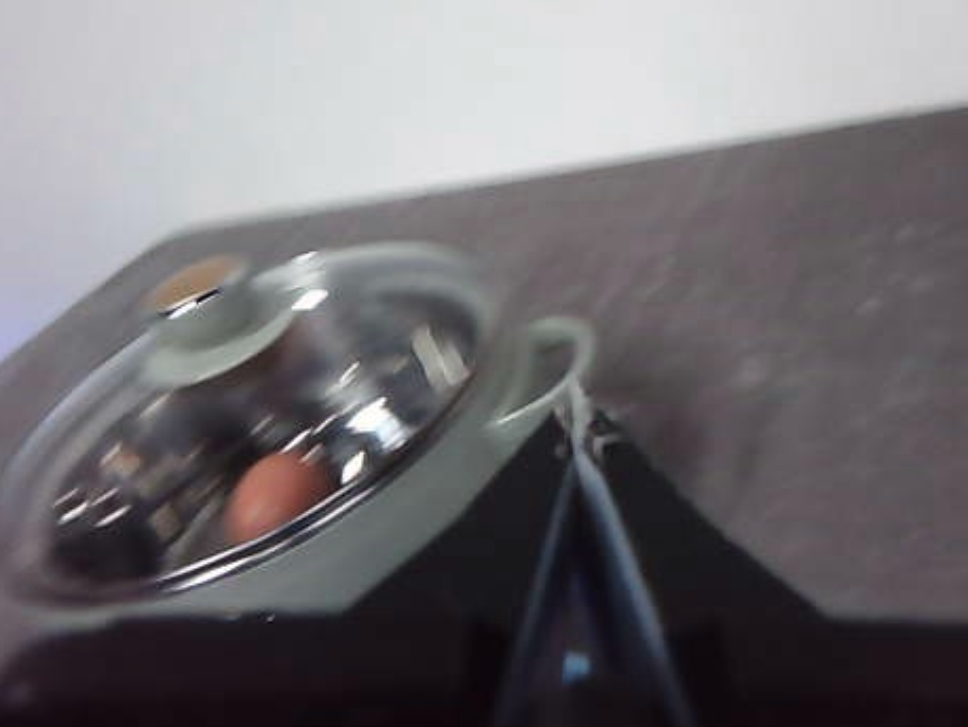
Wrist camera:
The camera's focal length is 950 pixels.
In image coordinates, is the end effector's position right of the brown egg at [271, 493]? Yes
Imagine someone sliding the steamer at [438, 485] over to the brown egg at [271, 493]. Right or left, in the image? Left
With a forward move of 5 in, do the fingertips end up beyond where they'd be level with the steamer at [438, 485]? No
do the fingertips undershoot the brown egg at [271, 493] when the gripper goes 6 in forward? Yes
